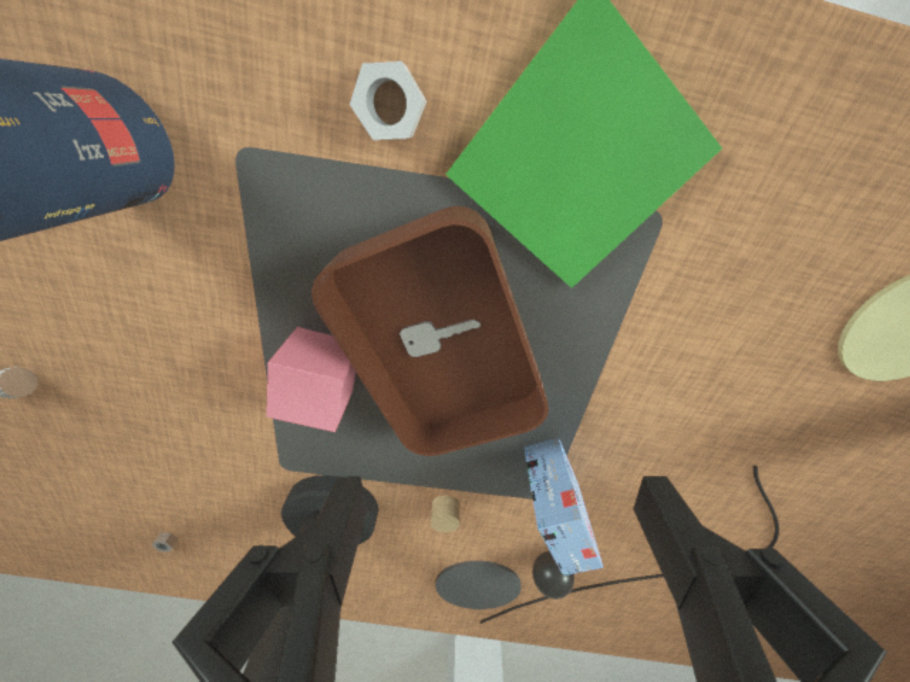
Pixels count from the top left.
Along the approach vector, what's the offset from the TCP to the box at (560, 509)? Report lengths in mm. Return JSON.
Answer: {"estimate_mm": 89}
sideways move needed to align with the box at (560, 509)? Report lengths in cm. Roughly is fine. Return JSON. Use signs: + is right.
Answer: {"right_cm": 6}
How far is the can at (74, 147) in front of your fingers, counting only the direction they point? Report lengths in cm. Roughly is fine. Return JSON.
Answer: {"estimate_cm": 9}
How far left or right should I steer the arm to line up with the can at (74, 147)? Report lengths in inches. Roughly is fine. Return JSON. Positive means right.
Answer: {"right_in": -7}
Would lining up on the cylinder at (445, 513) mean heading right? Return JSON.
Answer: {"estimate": false}
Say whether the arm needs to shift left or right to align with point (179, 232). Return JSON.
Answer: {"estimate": "left"}
